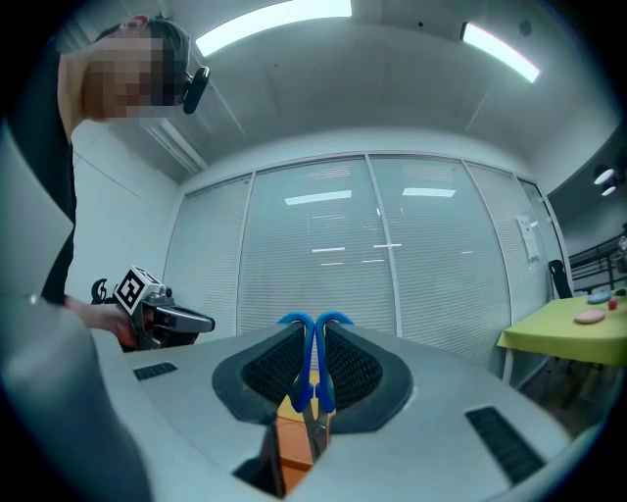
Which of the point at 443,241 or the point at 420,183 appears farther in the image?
the point at 420,183

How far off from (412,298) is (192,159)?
8.842 feet

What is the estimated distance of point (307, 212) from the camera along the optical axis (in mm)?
1114

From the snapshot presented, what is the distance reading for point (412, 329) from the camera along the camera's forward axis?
29.33 inches

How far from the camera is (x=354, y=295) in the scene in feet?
2.91

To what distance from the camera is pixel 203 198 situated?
4.571 feet

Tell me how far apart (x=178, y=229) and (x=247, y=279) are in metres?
1.18

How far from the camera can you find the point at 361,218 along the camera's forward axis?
1026mm

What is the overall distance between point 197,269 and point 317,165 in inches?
57.32

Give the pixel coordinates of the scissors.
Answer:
(314, 364)

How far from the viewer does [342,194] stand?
111.1 centimetres

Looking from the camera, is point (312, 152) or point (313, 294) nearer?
point (313, 294)

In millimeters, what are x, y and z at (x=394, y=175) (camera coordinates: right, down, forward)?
(683, -640, 1094)

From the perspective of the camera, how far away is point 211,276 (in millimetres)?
1092

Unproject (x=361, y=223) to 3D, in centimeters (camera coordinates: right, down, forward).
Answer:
(33.3, -19.2, 101.6)

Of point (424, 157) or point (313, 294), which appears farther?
point (424, 157)

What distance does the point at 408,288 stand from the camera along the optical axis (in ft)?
2.71

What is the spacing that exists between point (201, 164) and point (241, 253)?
150.7cm
